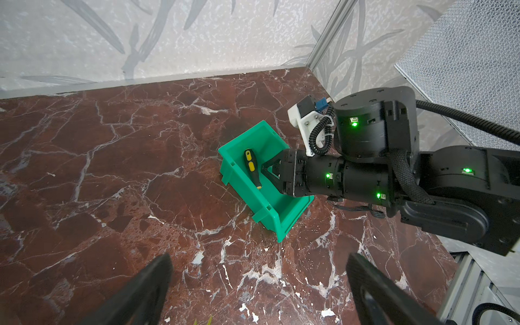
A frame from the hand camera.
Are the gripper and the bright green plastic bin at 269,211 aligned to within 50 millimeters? No
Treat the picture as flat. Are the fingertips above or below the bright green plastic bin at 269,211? Below
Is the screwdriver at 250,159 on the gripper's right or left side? left
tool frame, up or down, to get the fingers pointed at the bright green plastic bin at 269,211 down
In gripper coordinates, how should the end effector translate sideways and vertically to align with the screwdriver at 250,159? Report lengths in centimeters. 1.5 left; 7.9 down
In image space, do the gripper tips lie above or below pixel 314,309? Above
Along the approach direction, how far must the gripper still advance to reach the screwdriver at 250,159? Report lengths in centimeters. 28.0
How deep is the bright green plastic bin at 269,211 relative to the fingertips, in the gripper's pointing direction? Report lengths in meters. 0.165
